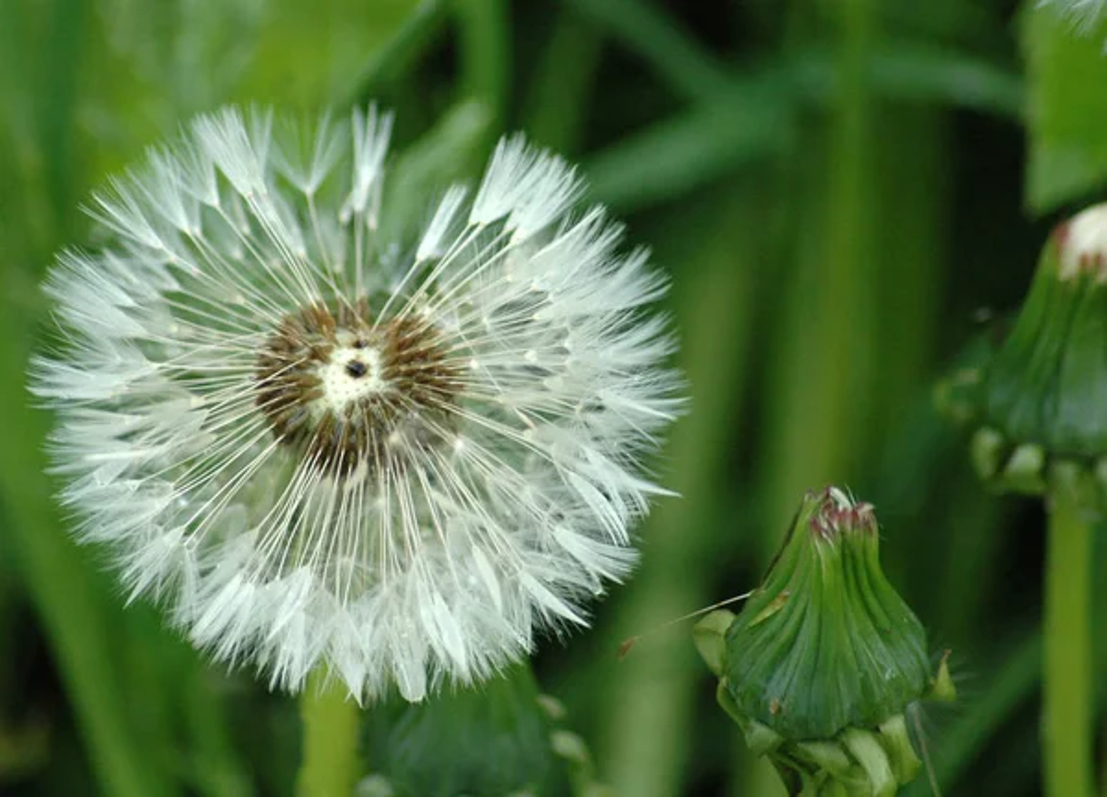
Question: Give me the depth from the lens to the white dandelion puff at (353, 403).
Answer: ~19.0 cm

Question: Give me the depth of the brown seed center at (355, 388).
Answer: ~19.0 cm

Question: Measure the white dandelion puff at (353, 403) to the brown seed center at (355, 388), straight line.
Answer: ~0.1 cm

